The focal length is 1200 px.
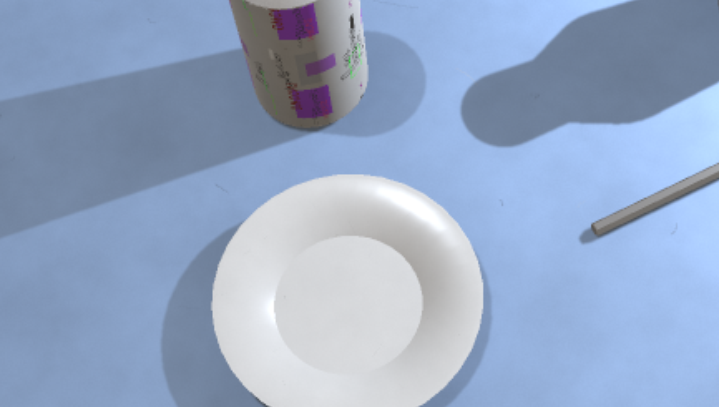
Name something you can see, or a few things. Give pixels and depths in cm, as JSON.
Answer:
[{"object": "can", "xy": [298, 10], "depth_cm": 57.7}, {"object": "plate", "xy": [347, 301], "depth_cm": 62.8}]

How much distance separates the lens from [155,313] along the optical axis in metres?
0.64

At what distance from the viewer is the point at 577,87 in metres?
0.68

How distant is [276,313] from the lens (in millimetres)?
628

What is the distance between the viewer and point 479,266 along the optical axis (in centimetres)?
61.9
